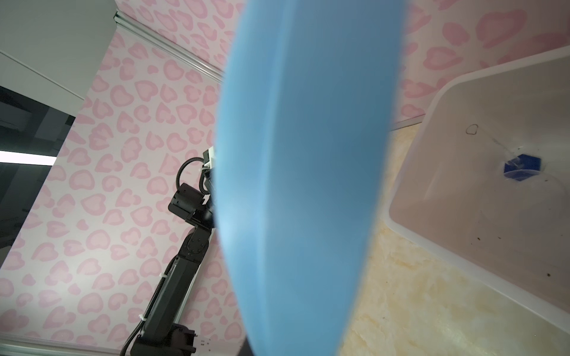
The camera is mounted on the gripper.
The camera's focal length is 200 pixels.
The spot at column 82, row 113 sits 68.7 centimeters from the camera.
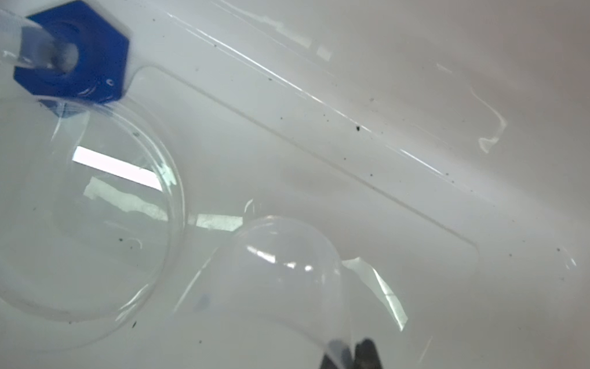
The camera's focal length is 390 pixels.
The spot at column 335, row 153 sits 17.5 centimeters from the camera.
